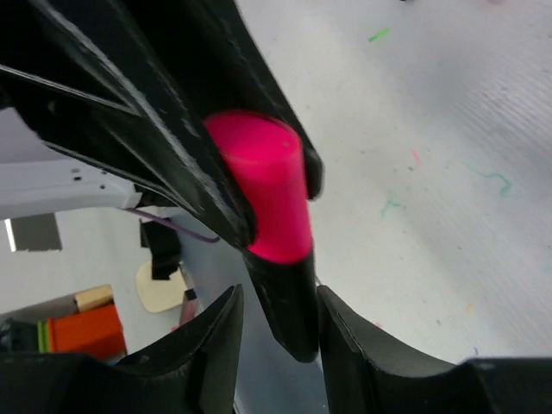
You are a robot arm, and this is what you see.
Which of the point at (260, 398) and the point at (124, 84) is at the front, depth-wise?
The point at (124, 84)
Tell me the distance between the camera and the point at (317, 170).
About 81 mm
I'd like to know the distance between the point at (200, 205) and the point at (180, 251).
About 891 mm
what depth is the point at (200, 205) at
About 72 mm
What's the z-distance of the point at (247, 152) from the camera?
About 68 mm
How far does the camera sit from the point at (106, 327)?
About 1597 mm
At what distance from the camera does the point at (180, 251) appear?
About 918 mm
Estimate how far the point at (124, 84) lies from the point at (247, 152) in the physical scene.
About 26 mm
